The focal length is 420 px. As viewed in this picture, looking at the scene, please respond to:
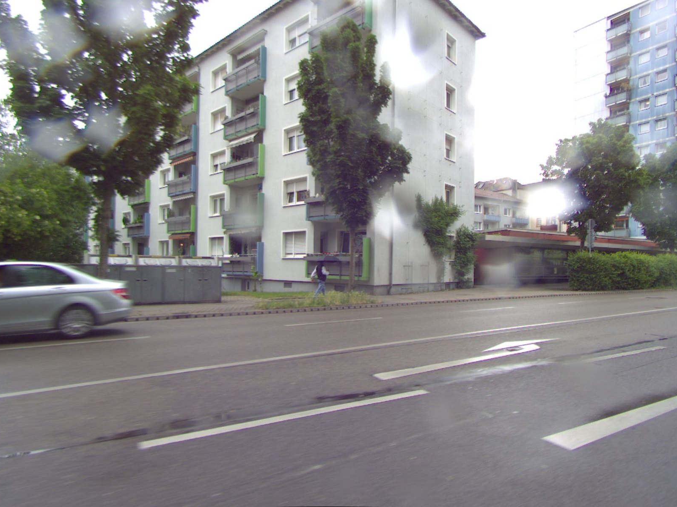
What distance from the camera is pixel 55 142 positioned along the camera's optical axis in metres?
10.3

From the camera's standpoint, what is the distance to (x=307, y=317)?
10312mm

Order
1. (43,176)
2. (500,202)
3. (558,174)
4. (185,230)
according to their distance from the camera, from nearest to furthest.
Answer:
(43,176) → (558,174) → (185,230) → (500,202)

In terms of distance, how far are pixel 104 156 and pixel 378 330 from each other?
7.98m

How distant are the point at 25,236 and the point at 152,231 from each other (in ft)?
52.8

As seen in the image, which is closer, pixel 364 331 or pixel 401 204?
pixel 364 331

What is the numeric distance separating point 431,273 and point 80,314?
58.9 ft

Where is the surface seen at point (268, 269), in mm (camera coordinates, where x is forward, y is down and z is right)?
(23676, 875, -4003)

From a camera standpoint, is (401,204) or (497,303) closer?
(497,303)

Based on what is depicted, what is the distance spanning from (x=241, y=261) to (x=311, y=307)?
41.9ft

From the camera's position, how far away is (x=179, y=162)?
3239cm

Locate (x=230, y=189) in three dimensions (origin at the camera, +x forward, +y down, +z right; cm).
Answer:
(2683, -400, -698)

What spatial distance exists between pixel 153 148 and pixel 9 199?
10.8 metres

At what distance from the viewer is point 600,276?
25116 millimetres

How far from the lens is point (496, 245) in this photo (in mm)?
29912

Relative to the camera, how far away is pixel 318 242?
73.6ft

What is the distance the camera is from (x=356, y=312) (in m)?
11.7

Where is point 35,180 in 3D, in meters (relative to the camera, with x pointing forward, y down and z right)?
(18.92, -3.24, -13.96)

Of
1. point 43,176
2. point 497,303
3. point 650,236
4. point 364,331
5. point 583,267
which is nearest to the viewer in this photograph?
point 364,331

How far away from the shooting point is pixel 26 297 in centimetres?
720

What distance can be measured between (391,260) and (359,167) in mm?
4922

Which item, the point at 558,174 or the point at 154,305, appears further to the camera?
the point at 558,174

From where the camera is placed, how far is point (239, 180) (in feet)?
86.3
